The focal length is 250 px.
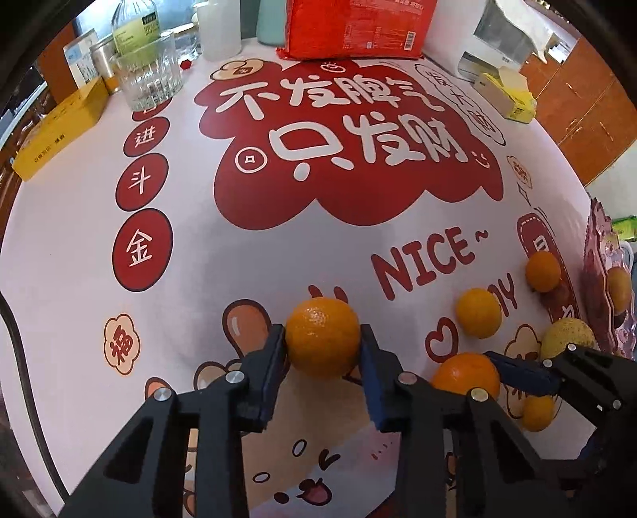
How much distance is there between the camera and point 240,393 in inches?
2.74

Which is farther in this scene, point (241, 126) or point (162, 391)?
point (241, 126)

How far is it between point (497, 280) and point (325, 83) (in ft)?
0.890

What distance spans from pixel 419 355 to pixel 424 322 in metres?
0.021

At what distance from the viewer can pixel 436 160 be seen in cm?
19.9

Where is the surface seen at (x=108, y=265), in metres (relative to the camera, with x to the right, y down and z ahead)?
(-0.152, -0.004, 0.130)

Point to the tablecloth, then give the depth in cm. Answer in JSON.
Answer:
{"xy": [278, 259], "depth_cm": 14.7}

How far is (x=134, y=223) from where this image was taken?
143 mm

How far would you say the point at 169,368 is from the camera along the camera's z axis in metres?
0.117

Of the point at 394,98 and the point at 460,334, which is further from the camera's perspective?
the point at 394,98

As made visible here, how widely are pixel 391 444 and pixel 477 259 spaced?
151 mm

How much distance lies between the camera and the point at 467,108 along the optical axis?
0.261 m

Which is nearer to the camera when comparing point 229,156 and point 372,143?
point 229,156

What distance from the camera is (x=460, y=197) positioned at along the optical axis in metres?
0.187

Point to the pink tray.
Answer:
(597, 255)

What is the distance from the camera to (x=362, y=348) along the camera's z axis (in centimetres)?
10.1

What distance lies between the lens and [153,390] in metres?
0.111

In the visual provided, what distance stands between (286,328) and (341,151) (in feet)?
0.493

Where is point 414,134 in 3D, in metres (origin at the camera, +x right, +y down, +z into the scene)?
(0.100, -0.140, 0.208)
